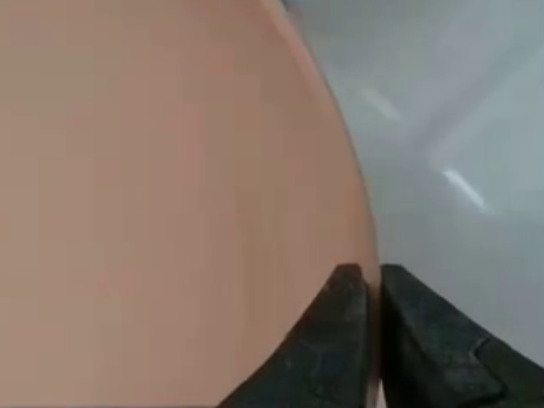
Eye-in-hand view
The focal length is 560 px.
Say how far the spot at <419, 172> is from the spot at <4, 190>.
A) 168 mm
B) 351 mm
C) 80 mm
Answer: A
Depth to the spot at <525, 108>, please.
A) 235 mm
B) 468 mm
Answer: A
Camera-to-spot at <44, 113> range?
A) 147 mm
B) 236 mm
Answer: A
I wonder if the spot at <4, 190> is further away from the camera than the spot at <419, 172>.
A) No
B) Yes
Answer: A
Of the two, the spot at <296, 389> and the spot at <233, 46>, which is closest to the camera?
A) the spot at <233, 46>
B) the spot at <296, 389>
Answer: B
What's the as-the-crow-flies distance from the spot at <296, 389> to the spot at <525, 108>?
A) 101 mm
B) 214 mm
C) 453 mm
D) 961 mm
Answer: B
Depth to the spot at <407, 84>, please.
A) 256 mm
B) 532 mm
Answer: A
